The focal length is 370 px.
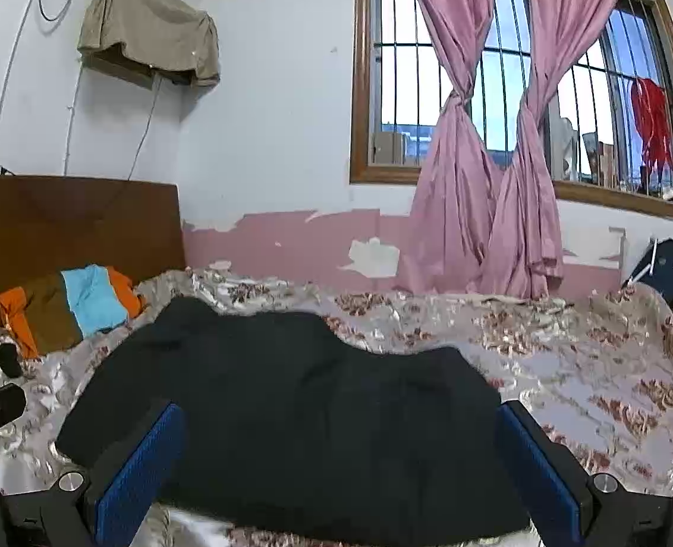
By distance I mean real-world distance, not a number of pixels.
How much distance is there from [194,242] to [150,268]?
1.161ft

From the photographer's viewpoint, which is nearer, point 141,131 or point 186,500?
point 186,500

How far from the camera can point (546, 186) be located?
1283 mm

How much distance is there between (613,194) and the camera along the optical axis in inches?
48.94

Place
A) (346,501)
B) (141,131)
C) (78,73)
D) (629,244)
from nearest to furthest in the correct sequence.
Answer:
(346,501), (78,73), (629,244), (141,131)

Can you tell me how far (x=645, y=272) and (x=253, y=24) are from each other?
2188 mm

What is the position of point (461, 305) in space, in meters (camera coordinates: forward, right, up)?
(1.214, 0.431, -0.108)

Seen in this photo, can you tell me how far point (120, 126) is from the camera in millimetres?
1318

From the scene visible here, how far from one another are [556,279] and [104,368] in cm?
155.4

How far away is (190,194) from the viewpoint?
5.741ft

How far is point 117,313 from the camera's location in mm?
992

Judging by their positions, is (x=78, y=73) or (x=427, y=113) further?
(x=427, y=113)

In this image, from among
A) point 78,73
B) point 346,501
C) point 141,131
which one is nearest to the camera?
point 346,501

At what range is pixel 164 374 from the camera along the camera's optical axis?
1.275 feet

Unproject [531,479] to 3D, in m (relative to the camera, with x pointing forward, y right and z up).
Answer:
(0.072, 0.050, -0.051)

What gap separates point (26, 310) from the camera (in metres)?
0.77

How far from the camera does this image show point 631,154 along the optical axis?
4.047ft

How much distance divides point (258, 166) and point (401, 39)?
919 mm

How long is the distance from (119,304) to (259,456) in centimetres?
96.3

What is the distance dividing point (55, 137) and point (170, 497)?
1.35 m

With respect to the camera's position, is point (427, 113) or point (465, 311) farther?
point (427, 113)

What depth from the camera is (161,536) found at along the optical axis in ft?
0.92

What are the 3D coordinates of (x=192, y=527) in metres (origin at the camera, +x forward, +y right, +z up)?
(0.300, -0.155, -0.270)
